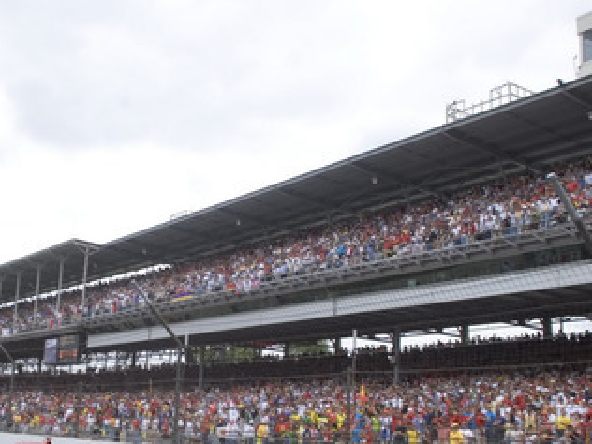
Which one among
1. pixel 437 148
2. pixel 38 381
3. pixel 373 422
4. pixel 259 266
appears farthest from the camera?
pixel 38 381

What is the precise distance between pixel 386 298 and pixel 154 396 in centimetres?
1328

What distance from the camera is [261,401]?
29559 millimetres

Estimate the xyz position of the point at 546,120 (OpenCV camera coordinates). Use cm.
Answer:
(701, -282, 2566)

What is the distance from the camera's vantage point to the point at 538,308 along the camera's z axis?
2555cm

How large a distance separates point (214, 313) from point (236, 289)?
2.08 meters

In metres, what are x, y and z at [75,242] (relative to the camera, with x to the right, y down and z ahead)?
(-11.13, 1.04, 39.95)

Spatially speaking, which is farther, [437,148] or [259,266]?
[259,266]

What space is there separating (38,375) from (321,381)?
24340mm

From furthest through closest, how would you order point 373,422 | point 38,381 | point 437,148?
point 38,381, point 437,148, point 373,422

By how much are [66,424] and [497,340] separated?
65.4 ft

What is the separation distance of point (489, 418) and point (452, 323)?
8.82 metres

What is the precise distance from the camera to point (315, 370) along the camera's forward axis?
30.2 metres

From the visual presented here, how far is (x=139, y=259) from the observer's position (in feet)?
139

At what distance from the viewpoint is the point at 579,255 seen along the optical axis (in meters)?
21.9

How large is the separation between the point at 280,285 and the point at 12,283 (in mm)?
27715

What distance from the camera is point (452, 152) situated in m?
27.8

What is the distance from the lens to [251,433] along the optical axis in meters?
24.8

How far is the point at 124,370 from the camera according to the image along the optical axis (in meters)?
40.6

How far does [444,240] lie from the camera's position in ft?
83.4

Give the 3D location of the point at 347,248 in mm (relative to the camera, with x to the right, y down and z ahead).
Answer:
(1714, 1009, 29962)

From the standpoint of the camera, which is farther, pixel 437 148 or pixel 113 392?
pixel 113 392

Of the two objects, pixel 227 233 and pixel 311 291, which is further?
pixel 227 233
